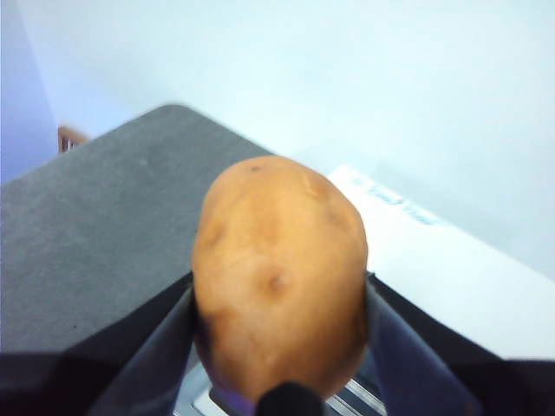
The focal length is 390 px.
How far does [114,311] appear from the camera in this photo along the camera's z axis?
1.878 feet

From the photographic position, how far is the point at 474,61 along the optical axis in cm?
53.6

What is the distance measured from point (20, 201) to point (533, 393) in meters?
0.799

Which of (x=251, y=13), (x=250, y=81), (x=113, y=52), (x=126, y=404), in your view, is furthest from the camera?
(x=113, y=52)

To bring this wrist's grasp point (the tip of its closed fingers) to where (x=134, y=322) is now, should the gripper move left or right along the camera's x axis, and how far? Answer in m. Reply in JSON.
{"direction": "left", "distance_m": 0.035}

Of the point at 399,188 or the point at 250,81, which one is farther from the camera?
the point at 250,81

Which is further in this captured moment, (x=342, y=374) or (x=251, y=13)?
(x=251, y=13)

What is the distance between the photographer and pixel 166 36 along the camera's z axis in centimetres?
84.7

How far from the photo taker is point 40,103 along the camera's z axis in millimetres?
1253

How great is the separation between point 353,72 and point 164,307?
61.9 cm

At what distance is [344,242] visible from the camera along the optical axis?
0.367 feet

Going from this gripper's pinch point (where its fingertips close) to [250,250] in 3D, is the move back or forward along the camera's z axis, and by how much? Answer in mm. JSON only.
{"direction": "back", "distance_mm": 32}

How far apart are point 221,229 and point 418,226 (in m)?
0.421

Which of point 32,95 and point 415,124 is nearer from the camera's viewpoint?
point 415,124

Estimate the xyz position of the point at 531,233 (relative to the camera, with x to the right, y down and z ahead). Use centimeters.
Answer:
(40.5, 4.4, 64.4)

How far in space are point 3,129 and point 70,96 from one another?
0.780 feet

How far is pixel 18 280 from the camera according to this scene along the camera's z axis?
58.4 centimetres

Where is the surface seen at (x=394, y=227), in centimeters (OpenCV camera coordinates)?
(13.5, 2.6, 48.2)

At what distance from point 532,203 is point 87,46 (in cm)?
107.3

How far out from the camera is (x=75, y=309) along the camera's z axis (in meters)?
0.566

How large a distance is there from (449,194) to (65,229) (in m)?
0.657

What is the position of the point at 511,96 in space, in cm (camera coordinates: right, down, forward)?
(31.0, -15.1, 53.8)

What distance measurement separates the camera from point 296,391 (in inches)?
2.89

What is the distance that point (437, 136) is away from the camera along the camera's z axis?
2.077ft

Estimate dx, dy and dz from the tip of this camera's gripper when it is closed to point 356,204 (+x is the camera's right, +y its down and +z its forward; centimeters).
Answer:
(9.3, -2.8, 36.6)

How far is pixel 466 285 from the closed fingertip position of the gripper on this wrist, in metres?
0.368

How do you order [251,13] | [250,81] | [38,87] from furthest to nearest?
[38,87] > [250,81] > [251,13]
